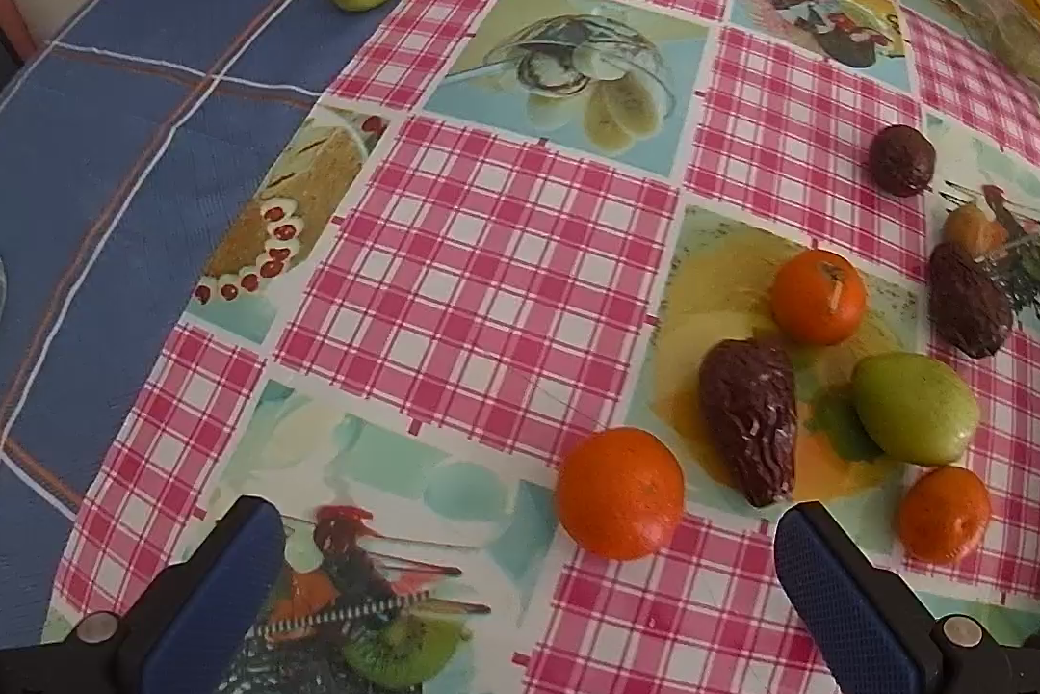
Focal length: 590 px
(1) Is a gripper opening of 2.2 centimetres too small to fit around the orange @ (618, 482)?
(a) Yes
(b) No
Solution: (a)
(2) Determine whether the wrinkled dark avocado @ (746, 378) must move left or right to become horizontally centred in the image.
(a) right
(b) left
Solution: (b)
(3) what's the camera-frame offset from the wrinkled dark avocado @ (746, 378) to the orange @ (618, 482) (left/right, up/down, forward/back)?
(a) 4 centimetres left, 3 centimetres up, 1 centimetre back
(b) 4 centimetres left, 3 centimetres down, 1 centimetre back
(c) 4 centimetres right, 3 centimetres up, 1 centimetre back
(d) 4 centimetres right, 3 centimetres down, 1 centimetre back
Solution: (b)
